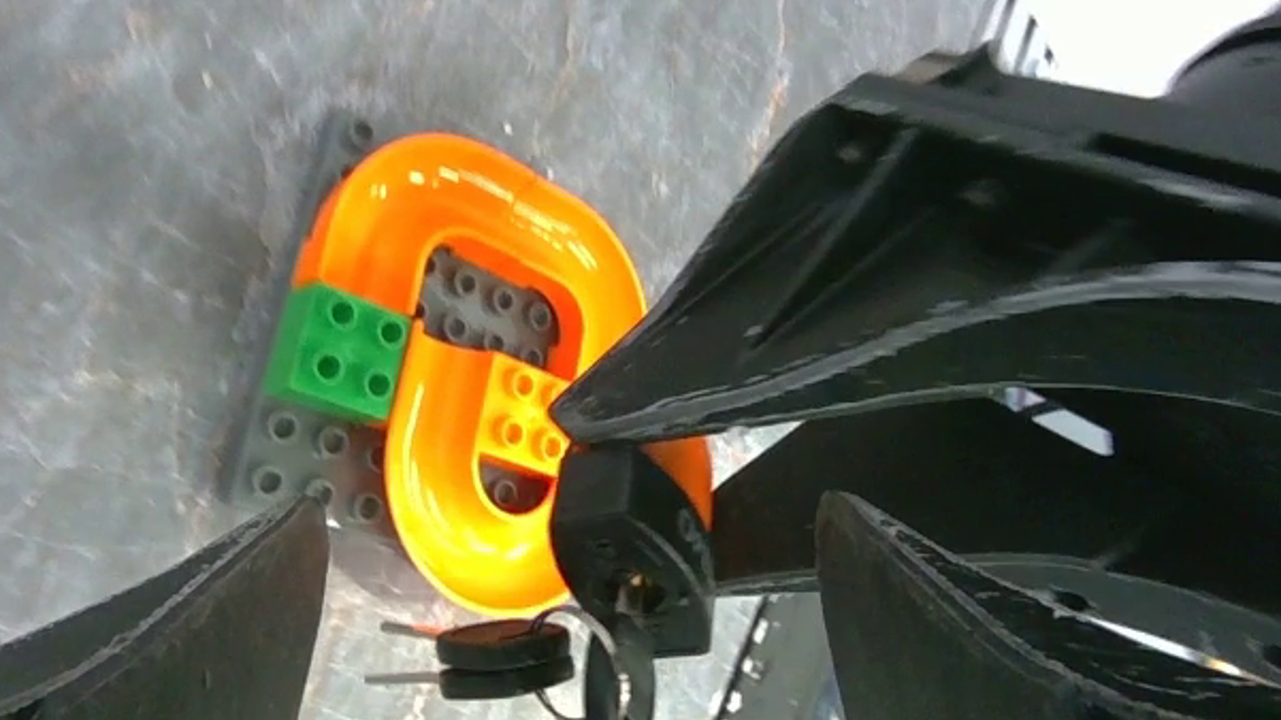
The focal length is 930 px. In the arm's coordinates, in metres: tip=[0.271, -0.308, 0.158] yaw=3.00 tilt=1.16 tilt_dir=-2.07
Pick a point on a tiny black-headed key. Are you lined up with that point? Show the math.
Tiny black-headed key: pixel (497, 644)
Where the gripper would land if lowered straight down: (546, 512)
Error right in the image ≈ -0.002 m
Error up in the image ≈ -0.022 m
Image right, in the arm's axes = (cos(yaw), sin(yaw)) = (cos(3.00), sin(3.00)) = (-0.990, 0.141)
Image up, in the arm's axes = (-sin(yaw), cos(yaw)) = (-0.141, -0.990)
Move = error right × image right + error up × image up = -0.002 × (-0.990, 0.141) + (-0.022) × (-0.141, -0.990) = (0.005, 0.021) m
Target = tip + move = (0.271, -0.308) + (0.005, 0.021) = (0.276, -0.287) m
Distance to move = √(0.005² + 0.021²) = 0.022 m
Lined up (within 0.02 m)? 0.022 ≥ 0.02, so no
